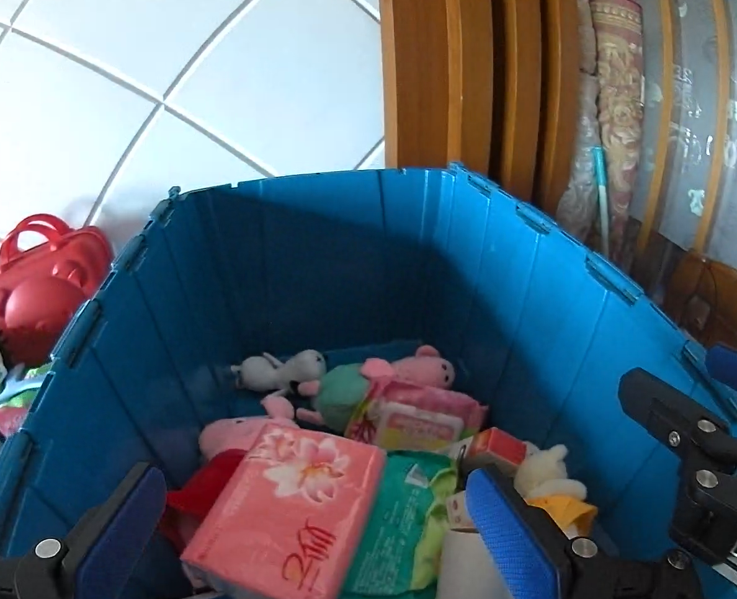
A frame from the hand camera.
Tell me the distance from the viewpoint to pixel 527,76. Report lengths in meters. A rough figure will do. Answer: ~0.68 metres.
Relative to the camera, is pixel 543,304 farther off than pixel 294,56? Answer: No.
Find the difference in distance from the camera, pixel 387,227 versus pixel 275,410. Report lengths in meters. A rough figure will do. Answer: ~0.21 metres.
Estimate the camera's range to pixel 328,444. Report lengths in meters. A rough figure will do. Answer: ~0.23 metres.
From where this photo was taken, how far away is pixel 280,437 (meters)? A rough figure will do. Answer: ~0.23 metres.
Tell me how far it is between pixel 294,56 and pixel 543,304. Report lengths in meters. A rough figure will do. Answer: ~0.66 metres.
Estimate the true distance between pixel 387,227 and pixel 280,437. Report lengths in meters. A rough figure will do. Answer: ~0.39 metres.
